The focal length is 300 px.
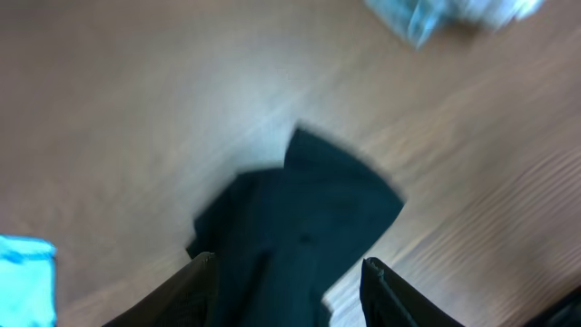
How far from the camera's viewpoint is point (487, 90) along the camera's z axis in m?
0.489

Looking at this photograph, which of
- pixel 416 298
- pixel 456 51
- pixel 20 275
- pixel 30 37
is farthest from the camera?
pixel 456 51

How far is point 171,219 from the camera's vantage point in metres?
0.410

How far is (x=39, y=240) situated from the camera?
15.23 inches

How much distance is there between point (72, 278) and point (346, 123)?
1.437ft

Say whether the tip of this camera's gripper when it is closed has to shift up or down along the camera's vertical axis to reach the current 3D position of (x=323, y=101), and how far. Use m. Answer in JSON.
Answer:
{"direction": "up", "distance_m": 0.130}

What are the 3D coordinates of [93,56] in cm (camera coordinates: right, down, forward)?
(-28.2, -15.3, 41.6)

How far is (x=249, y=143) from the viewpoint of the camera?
433mm

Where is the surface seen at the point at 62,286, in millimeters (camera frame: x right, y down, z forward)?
(-303, 161, 385)

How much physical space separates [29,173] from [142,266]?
0.644ft

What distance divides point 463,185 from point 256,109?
0.348m

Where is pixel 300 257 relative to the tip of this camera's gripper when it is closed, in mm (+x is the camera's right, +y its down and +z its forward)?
(13, 98, 320)

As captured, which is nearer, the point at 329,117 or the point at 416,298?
the point at 416,298

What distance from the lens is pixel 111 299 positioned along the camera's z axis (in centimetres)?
39.1

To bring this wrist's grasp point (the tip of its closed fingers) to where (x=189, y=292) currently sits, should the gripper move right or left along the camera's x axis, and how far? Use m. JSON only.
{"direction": "left", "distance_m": 0.023}

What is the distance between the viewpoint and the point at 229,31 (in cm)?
44.4

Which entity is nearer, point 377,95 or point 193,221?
point 193,221

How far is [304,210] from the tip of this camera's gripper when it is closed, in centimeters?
33.7

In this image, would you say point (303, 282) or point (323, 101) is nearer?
point (303, 282)

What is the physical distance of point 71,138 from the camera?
403 mm

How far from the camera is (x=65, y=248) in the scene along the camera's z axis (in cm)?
39.0

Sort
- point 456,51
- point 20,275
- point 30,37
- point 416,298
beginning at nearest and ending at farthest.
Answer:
point 416,298, point 20,275, point 30,37, point 456,51

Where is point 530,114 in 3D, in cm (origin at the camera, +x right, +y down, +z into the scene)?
(40.5, -8.4, 49.5)

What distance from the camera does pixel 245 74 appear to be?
44.1 centimetres

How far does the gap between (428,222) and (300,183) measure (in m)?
0.209

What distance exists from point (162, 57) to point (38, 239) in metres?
0.298

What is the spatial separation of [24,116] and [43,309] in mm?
256
